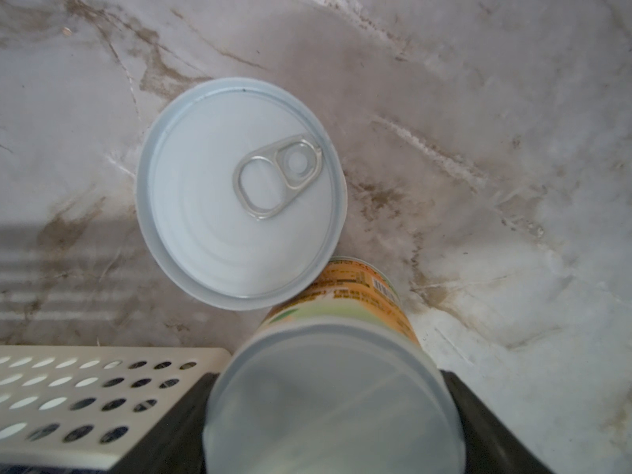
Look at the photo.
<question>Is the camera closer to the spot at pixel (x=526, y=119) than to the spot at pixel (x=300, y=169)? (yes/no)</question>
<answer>No</answer>
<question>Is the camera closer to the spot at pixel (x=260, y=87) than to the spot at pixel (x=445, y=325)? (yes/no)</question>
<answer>Yes</answer>
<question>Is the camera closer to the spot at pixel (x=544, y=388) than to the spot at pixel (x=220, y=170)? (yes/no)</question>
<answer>No</answer>
